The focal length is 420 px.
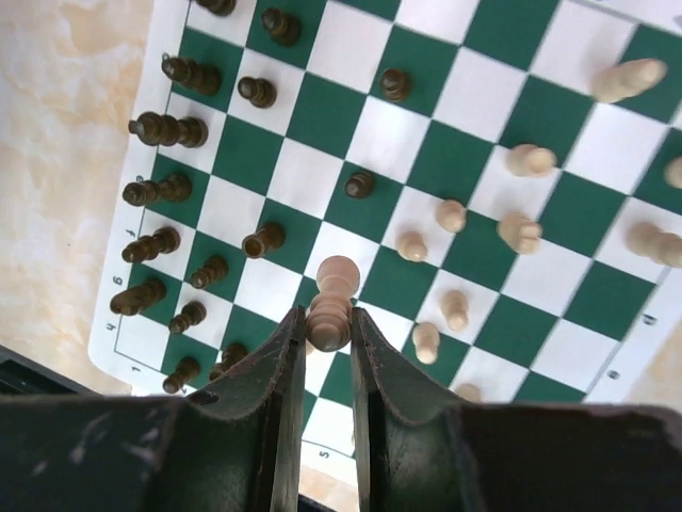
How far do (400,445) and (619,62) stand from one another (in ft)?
0.77

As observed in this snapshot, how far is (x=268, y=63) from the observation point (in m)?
0.23

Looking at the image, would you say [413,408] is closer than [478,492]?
No

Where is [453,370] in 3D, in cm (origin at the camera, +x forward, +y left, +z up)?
(25.8, -6.9, -6.9)

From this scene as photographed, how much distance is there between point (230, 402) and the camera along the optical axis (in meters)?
0.07

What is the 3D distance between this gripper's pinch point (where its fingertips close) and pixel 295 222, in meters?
0.11

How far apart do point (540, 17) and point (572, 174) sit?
0.259 ft

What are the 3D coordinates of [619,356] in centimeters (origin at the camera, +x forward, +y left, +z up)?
(23.8, -16.0, -5.6)

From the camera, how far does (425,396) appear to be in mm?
75

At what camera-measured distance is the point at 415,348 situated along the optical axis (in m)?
0.24

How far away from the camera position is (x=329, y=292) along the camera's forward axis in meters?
0.15

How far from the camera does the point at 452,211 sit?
0.691 feet

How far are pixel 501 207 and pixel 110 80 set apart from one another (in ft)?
0.79

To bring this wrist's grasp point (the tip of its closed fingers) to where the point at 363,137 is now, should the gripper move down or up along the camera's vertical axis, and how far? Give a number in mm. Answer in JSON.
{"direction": "up", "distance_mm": 88}

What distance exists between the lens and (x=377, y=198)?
23.8cm

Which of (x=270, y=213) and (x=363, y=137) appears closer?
(x=363, y=137)

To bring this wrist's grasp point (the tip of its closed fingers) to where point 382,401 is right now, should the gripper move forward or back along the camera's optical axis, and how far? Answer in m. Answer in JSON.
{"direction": "back", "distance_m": 0.078}

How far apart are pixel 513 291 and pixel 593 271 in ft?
0.14

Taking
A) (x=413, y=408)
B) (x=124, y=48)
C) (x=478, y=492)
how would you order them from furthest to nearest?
(x=124, y=48) → (x=413, y=408) → (x=478, y=492)

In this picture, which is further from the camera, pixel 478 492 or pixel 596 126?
pixel 596 126

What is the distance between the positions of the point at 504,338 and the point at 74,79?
11.96 inches

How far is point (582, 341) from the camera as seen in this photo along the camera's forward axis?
239 mm

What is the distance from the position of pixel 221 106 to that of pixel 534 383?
0.814ft

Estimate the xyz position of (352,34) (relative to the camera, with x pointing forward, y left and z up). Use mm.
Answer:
(219, -6, 118)

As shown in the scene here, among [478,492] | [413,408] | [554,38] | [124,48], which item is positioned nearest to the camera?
[478,492]

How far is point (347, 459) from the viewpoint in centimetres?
28.8

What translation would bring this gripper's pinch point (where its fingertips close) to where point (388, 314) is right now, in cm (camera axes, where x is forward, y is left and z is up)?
(10.6, -3.3, -1.3)
